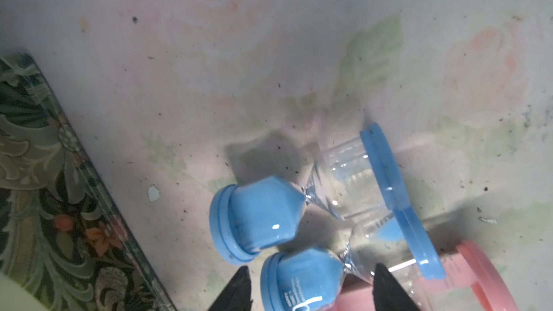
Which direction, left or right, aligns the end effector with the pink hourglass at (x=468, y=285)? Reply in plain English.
With the gripper as reference, the pink hourglass at (x=468, y=285) sits to the right.
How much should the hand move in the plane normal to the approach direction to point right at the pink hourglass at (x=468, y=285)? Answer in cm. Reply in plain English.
The sideways and vertical offset from the gripper's axis to the pink hourglass at (x=468, y=285) is 10.3 centimeters to the right and 5.1 centimeters down.
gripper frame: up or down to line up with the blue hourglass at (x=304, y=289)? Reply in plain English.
In the gripper's frame, pointing straight at the blue hourglass at (x=304, y=289) requires the gripper to move down.
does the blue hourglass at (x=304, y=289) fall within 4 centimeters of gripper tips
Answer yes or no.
no
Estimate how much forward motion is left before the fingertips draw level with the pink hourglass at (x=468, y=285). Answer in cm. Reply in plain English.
Only counting the approach direction, the pink hourglass at (x=468, y=285) is forward of the fingertip plane by 2.9 centimeters.
